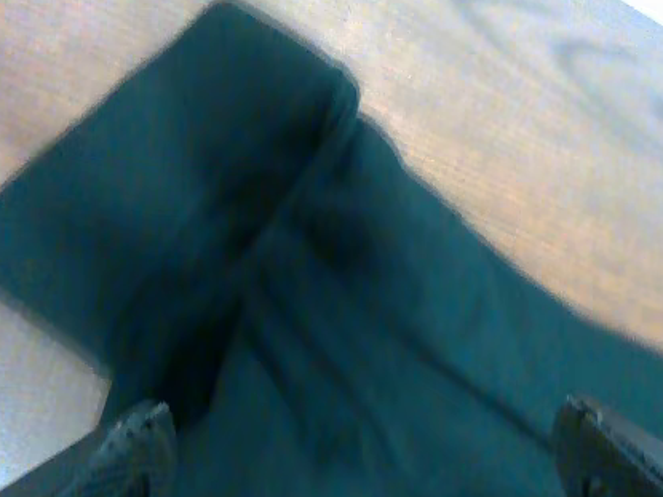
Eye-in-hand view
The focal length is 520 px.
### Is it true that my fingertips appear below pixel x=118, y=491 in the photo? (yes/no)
no

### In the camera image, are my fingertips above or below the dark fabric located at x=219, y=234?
below

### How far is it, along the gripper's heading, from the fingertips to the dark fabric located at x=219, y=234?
13.7cm

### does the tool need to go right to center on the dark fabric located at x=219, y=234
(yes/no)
no

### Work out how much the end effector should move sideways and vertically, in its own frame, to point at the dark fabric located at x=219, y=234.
left: 6.4cm, down: 2.6cm

